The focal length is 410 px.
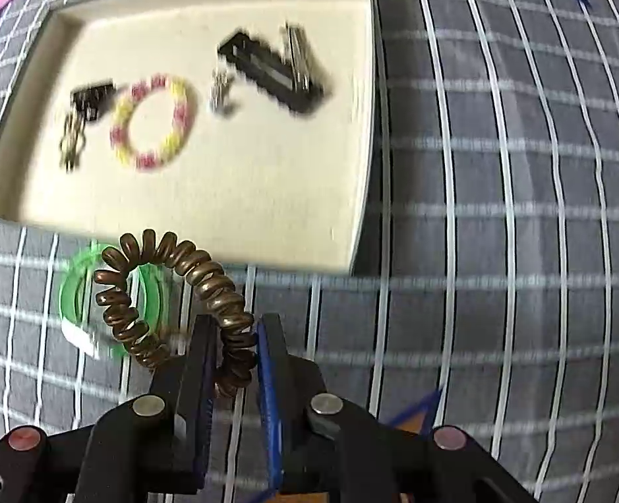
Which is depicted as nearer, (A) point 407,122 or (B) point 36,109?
(A) point 407,122

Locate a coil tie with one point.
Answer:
(172,297)

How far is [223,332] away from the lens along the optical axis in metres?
0.117

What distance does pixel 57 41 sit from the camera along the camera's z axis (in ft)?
0.940

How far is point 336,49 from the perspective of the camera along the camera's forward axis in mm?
257

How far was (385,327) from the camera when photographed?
0.226m

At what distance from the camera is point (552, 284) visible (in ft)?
0.710

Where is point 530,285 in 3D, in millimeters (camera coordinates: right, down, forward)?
(135, 22, 219)

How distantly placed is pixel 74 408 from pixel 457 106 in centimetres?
33.4

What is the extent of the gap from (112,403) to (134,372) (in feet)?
0.097

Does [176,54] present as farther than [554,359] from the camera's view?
Yes

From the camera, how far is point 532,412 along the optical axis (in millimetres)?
205

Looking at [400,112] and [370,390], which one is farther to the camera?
[400,112]

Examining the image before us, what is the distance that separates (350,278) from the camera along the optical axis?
23.3 centimetres

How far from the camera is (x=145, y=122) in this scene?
263 mm

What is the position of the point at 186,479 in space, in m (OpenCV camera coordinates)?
(-0.020, 0.041, 0.061)

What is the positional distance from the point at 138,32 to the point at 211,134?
0.133m

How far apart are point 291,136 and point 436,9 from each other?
0.504 feet
